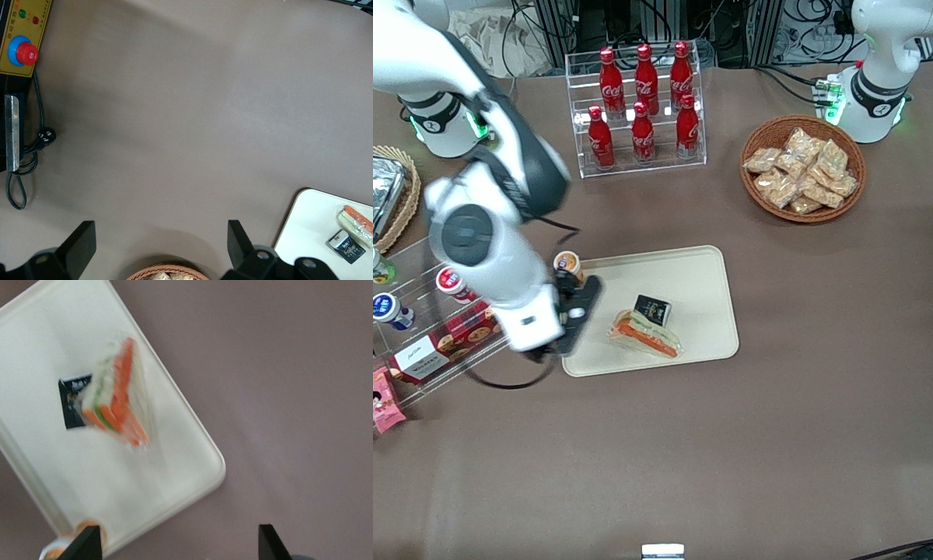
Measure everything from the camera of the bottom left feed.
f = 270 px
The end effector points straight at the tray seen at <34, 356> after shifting 0.235 meters left and 0.136 meters up.
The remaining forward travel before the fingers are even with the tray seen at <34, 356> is 0.259 meters.
